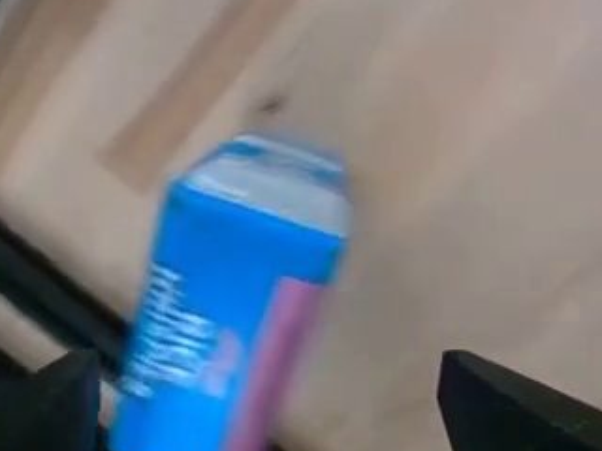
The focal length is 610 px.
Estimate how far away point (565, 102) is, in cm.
22.4
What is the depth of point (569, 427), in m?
0.076
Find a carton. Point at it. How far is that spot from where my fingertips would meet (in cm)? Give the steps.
Where the fingertips would meet: at (278, 380), depth: about 11.0 cm
Carton: at (228, 314), depth: about 13.6 cm
Ahead = object depth - fingertip depth = 13.6 - 11.0 = 2.6 cm
Right of the fingertips: about -0.9 cm
Down from the fingertips: about -1.0 cm
Distance = sqrt(ahead^2 + right^2 + down^2) = sqrt(2.6^2 + (-0.9)^2 + (-1.0)^2) = 2.9 cm
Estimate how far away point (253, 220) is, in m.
0.134
